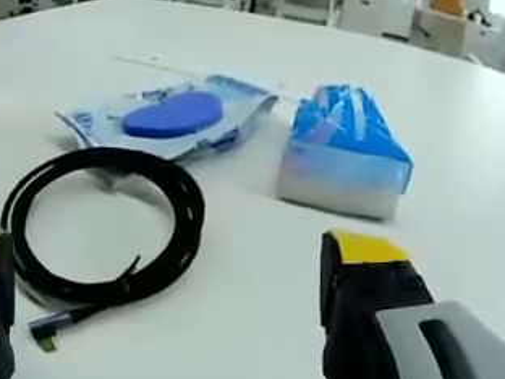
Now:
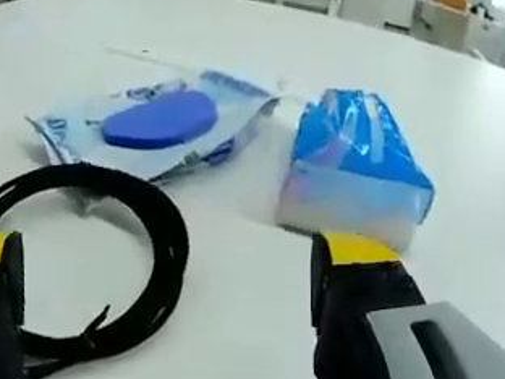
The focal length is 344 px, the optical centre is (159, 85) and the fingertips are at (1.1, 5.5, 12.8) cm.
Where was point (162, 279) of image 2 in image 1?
[184, 232]
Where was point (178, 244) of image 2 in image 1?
[195, 207]
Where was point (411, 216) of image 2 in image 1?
[394, 186]
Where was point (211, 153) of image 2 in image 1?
[218, 140]
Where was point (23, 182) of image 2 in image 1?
[58, 163]
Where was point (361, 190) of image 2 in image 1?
[348, 164]
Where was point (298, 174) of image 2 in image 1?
[294, 152]
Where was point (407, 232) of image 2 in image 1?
[391, 201]
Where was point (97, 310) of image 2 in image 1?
[130, 259]
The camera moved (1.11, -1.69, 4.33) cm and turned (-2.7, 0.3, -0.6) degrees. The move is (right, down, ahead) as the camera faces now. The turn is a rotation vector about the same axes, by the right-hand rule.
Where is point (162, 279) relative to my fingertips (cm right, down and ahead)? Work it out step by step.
In image 1: (184, 232)
Lens distortion: too large to triangulate
Estimated depth ≈ 15.0 cm
Right of the camera ≈ 0.2 cm
Down from the camera ≈ 9.6 cm
From the fingertips = (right, down, depth) - fingertips = (0.2, 9.6, 15.0) - (1.1, 5.5, 12.8) = (-0.9, 4.1, 2.2) cm
Between the fingers? no
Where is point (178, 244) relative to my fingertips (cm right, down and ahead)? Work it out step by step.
In image 1: (195, 207)
Lens distortion: too large to triangulate
Estimated depth ≈ 16.7 cm
Right of the camera ≈ 1.0 cm
Down from the camera ≈ 8.4 cm
From the fingertips = (right, down, depth) - fingertips = (1.0, 8.4, 16.7) - (1.1, 5.5, 12.8) = (-0.1, 2.9, 3.9) cm
Between the fingers? no
